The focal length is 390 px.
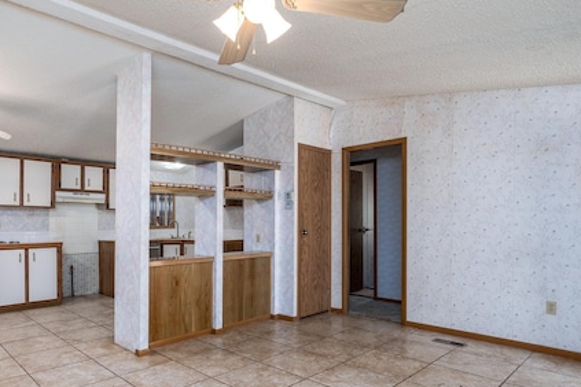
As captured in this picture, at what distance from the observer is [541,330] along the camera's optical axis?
12.9ft

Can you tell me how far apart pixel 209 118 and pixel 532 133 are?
3509mm

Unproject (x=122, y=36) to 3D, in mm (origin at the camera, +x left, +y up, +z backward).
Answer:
(1368, 1270, -3028)

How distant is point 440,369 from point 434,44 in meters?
2.61

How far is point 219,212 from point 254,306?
1295 mm

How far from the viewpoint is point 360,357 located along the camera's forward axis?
3462mm

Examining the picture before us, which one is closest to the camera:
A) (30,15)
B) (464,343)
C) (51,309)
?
(30,15)

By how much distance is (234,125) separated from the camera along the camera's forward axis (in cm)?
542

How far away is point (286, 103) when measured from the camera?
192 inches

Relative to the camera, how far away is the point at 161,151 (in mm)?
3437

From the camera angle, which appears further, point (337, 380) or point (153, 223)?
point (153, 223)

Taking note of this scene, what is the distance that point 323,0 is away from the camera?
1.90 metres

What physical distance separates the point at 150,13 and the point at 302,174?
2599 mm

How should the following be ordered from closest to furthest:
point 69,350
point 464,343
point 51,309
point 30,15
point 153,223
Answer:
point 30,15
point 69,350
point 464,343
point 51,309
point 153,223

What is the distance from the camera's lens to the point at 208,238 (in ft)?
13.5

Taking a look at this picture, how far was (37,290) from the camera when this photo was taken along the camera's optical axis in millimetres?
4883

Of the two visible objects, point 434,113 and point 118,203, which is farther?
point 434,113

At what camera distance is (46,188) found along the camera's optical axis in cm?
522

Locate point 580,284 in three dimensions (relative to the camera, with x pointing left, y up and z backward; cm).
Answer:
(-252, -83, -380)

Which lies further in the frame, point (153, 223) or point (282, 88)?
point (153, 223)

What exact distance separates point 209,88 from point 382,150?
2.91 meters

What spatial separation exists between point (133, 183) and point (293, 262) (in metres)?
2.18

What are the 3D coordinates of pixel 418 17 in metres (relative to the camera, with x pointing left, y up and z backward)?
(-0.85, 1.20, -2.89)
